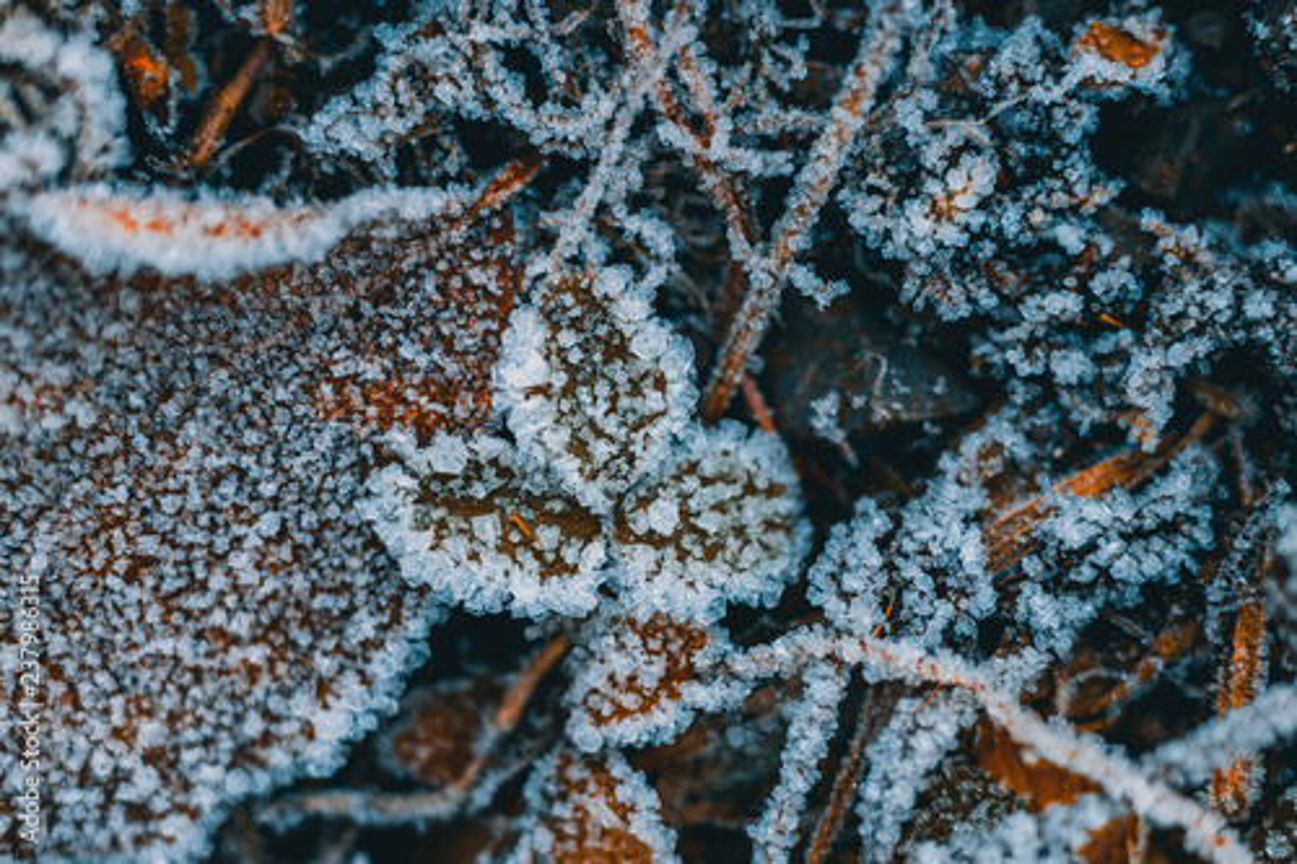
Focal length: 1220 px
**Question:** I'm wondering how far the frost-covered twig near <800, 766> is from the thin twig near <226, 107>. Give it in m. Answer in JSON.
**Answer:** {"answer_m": 0.053}

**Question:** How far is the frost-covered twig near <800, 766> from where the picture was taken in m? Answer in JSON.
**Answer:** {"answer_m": 0.075}

